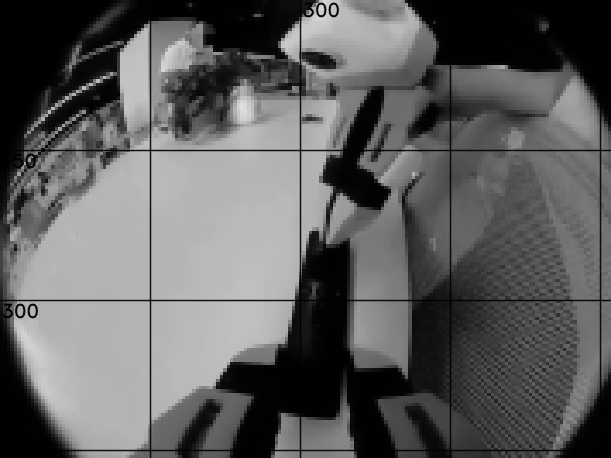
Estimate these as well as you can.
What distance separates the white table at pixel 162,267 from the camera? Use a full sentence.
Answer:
The camera is separated from the white table at pixel 162,267 by 163mm.
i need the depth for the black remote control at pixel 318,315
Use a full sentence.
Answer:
The camera sees the black remote control at pixel 318,315 at a depth of 122mm.
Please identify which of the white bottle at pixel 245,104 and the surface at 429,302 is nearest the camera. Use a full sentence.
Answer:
In the depth comparison of the white bottle at pixel 245,104 and the surface at 429,302, the closer one is the surface at 429,302.
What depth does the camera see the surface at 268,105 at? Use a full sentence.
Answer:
The surface at 268,105 sits 850mm from the camera.
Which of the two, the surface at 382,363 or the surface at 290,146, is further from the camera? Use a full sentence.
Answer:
Of the pair the surface at 382,363 and the surface at 290,146, the one farther out is the surface at 290,146.
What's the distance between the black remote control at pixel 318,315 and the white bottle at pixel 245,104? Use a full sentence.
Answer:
A string stretched from the black remote control at pixel 318,315 to the white bottle at pixel 245,104 would measure 640mm.
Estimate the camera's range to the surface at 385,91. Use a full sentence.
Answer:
The z-distance from the camera to the surface at 385,91 is 93mm.
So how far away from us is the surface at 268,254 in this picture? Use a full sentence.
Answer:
From where the picture was taken, the surface at 268,254 is about 181mm away.
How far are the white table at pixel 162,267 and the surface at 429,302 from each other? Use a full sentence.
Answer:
From the white table at pixel 162,267 to the surface at 429,302 it is 255mm.
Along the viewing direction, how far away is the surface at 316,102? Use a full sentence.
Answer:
The depth of the surface at 316,102 is 931mm.
